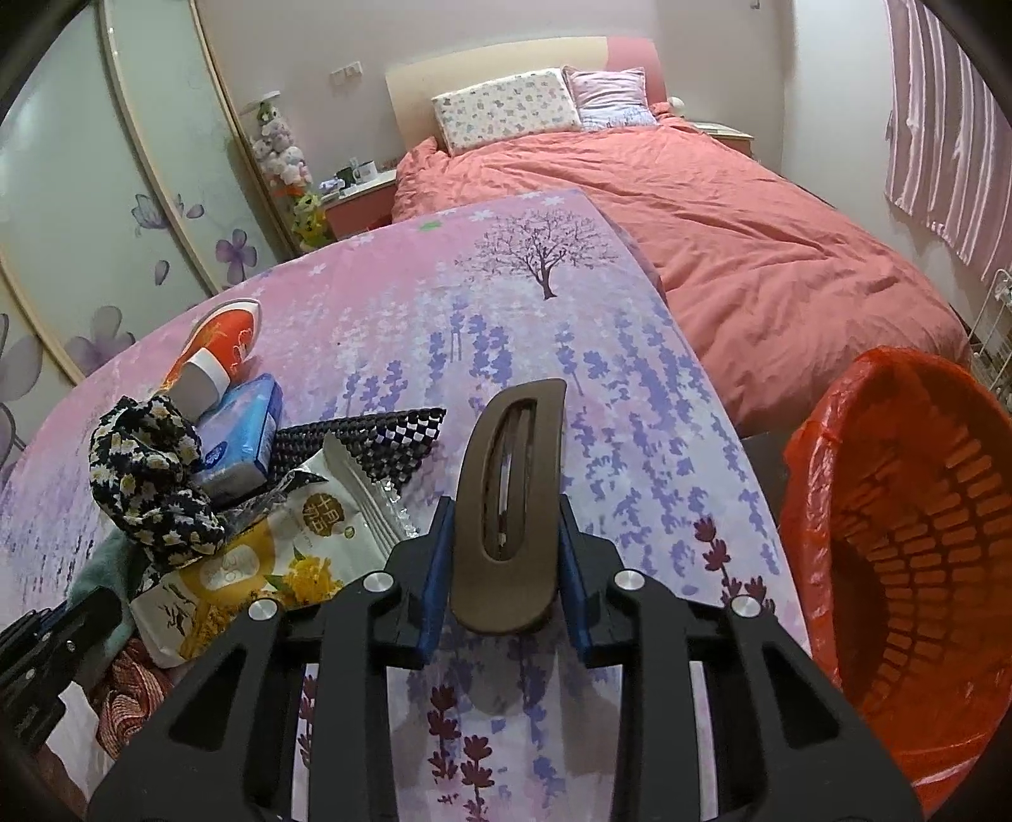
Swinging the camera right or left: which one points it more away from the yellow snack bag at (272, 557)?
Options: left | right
right
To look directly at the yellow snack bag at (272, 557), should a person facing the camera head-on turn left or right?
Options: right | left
right
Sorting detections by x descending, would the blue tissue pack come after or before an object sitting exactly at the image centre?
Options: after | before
after
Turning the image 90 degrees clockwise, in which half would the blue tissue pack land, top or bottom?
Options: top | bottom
top
